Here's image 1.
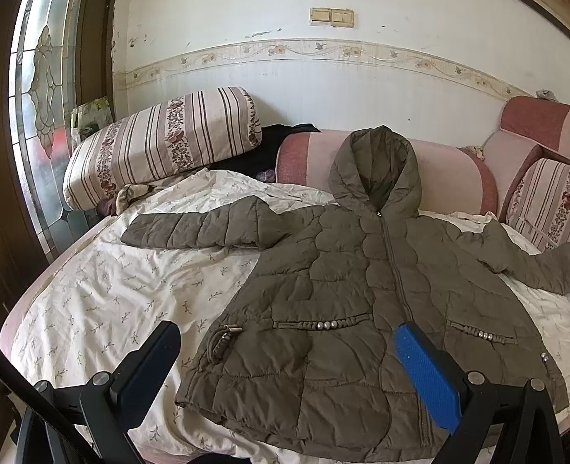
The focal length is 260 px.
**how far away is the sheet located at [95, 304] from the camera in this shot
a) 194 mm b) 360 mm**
b) 360 mm

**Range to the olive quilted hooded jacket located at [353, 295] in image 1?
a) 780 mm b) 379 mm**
b) 379 mm

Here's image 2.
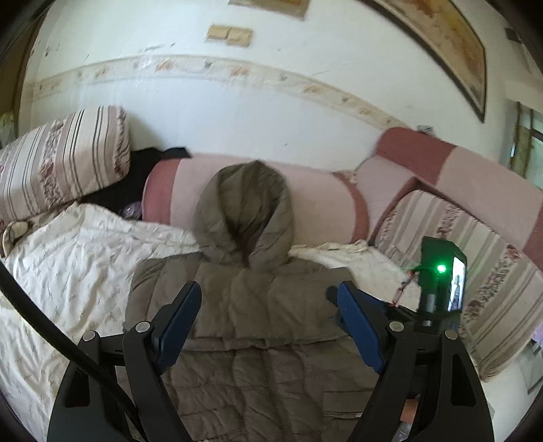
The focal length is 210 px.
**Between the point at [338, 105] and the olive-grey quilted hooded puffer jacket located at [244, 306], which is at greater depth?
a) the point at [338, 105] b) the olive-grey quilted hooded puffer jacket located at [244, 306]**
a) the point at [338, 105]

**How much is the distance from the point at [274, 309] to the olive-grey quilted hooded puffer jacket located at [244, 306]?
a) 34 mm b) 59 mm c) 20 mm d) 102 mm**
b) 59 mm

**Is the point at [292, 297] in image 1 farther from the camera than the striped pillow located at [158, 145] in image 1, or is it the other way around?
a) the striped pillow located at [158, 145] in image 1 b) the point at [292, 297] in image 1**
a) the striped pillow located at [158, 145] in image 1

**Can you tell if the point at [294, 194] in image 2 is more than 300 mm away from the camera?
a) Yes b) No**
a) Yes

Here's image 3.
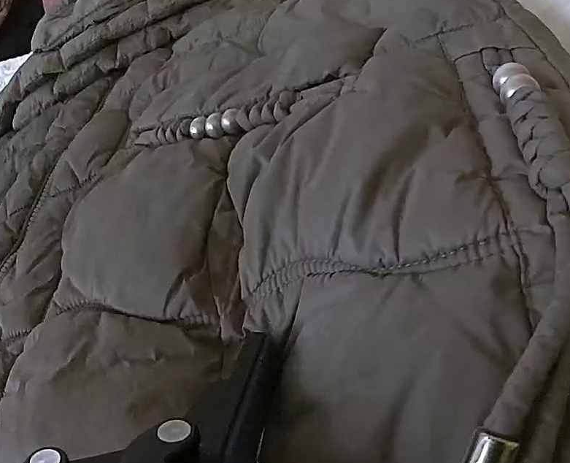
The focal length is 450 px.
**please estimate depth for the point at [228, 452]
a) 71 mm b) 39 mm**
a) 71 mm

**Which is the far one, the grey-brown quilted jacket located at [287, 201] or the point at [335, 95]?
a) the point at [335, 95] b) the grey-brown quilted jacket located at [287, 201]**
a) the point at [335, 95]

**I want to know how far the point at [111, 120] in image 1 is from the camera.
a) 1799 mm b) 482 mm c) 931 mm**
c) 931 mm

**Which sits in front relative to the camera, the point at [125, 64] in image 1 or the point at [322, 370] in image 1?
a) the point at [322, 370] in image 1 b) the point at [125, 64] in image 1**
a) the point at [322, 370] in image 1

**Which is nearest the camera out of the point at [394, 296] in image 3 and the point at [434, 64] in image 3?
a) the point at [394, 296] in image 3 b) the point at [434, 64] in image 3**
a) the point at [394, 296] in image 3

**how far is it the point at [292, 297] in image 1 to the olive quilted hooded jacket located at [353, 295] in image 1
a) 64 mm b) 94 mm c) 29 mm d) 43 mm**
b) 94 mm

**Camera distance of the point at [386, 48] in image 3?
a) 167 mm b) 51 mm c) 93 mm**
a) 167 mm

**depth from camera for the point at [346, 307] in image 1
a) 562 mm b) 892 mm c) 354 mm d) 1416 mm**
c) 354 mm

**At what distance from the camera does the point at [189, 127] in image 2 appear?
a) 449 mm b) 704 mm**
b) 704 mm

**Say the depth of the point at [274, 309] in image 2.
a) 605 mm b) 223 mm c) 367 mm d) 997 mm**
c) 367 mm

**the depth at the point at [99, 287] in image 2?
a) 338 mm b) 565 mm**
a) 338 mm

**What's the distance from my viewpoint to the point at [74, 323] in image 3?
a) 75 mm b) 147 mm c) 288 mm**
b) 147 mm

